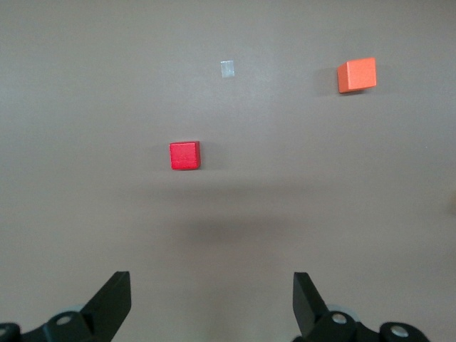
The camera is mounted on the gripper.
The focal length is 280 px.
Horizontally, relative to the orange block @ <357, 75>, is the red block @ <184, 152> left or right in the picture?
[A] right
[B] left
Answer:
B
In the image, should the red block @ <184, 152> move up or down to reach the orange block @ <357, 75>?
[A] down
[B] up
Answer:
B
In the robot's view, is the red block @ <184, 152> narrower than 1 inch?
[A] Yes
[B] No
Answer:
B
